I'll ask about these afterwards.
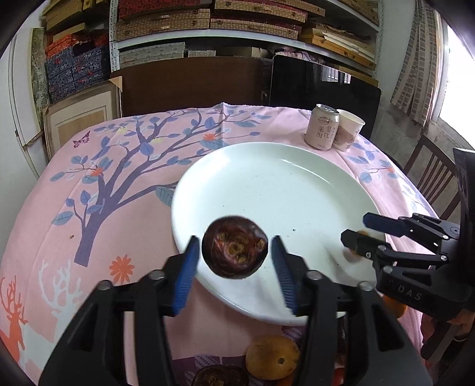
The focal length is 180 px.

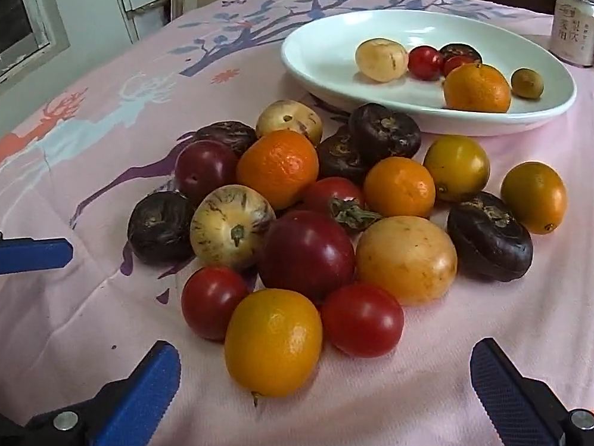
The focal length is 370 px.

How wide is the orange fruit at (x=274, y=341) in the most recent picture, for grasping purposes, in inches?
Probably around 1.4 inches.
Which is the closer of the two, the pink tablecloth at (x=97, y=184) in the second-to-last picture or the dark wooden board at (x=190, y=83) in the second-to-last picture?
The pink tablecloth is closer.
